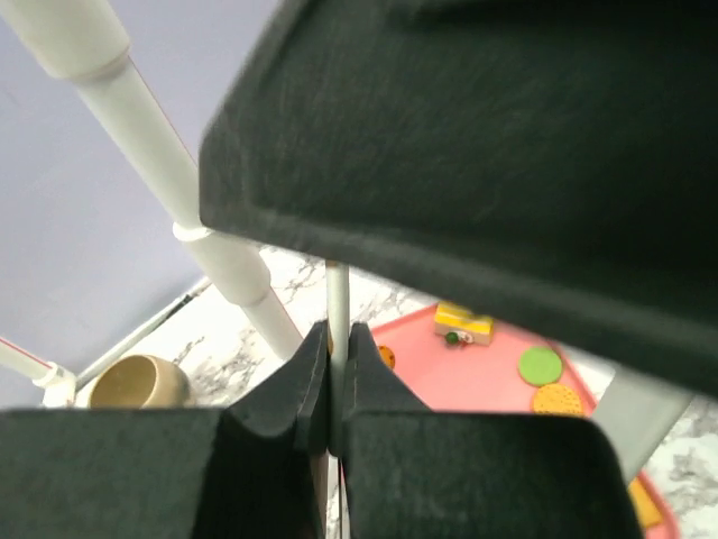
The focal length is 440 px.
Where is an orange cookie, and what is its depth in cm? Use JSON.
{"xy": [557, 399], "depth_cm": 43.6}
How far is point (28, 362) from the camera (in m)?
0.55
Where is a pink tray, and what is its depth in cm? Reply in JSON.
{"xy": [472, 378], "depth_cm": 48.0}
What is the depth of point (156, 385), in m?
0.47
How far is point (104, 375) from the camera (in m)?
0.50
